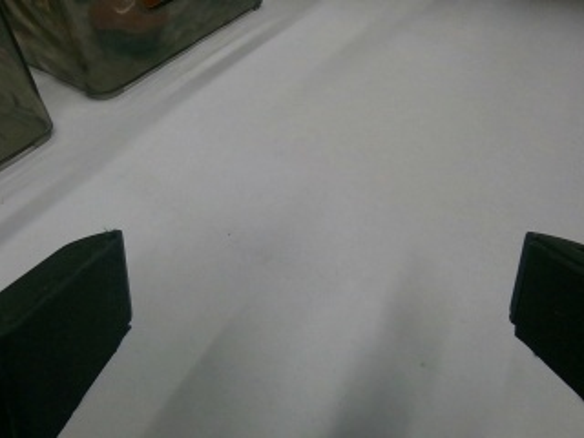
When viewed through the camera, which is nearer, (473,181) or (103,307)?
(103,307)

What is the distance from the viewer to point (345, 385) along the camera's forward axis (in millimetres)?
121

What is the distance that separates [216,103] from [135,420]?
0.485ft

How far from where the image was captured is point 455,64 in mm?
249

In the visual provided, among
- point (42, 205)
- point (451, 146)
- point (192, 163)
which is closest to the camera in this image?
point (42, 205)

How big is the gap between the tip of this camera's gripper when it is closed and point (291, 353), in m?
0.038

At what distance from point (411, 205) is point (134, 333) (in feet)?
0.391

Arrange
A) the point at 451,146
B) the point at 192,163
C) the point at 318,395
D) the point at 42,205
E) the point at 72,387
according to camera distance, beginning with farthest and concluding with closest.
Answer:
the point at 451,146, the point at 192,163, the point at 42,205, the point at 318,395, the point at 72,387

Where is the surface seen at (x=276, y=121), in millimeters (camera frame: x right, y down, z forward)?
(-8, -49, 197)

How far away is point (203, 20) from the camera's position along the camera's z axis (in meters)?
0.229

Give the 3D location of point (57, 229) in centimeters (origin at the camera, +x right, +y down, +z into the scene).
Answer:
(-8.8, 0.4, 14.6)

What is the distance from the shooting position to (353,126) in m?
0.200

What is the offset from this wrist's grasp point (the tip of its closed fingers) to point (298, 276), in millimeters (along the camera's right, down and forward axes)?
(-5, 13, 30)

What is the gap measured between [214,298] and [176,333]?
0.055ft

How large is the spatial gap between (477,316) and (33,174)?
181mm

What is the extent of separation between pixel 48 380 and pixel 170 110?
15.7 centimetres

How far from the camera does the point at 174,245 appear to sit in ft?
0.480

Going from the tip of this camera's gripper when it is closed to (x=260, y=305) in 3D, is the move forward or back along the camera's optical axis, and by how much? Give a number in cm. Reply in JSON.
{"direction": "forward", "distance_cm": 2.1}

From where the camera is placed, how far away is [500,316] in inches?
5.56

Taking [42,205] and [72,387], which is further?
[42,205]

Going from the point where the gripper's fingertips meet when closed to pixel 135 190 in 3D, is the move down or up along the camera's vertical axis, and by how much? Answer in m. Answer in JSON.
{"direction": "up", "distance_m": 0.019}

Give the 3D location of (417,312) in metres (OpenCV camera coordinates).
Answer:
(0.044, 0.033, 0.139)

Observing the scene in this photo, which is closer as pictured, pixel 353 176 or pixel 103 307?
pixel 103 307

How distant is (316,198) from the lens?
0.168m

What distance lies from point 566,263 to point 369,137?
13.6 centimetres

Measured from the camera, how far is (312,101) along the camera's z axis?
0.210 m

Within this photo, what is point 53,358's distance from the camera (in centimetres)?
6.2
